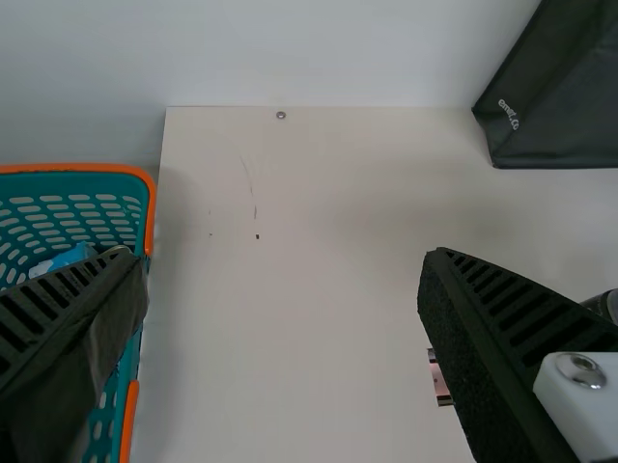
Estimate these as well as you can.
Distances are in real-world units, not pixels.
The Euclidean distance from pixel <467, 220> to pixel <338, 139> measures 21.5 cm.
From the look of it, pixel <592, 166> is 57.7 cm from the camera.
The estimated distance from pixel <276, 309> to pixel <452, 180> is 31.2 cm.
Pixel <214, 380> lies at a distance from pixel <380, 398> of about 17.5 cm.
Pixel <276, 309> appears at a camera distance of 43.0 cm.
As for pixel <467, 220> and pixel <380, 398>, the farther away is pixel <467, 220>.
